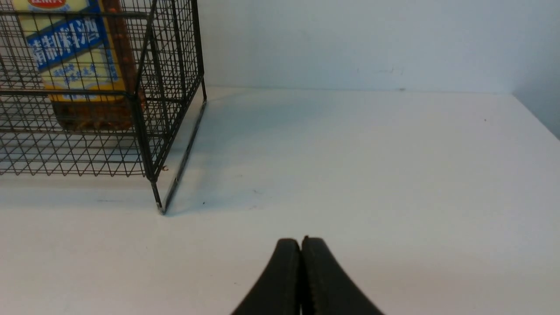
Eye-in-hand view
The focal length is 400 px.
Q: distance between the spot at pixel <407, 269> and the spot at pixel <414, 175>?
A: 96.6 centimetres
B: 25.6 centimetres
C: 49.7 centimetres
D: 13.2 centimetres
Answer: D
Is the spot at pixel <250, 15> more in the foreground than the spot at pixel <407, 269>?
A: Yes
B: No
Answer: B
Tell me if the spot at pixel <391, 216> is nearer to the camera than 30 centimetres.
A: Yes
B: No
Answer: B
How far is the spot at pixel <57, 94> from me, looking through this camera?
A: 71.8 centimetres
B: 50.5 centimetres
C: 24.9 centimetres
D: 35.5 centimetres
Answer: D
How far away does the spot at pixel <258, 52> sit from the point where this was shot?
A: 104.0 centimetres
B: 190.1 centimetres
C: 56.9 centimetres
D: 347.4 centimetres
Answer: C
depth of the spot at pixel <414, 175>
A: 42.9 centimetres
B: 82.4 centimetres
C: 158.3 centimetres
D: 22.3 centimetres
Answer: A
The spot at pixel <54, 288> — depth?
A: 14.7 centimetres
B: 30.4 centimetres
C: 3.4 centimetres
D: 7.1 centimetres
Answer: B
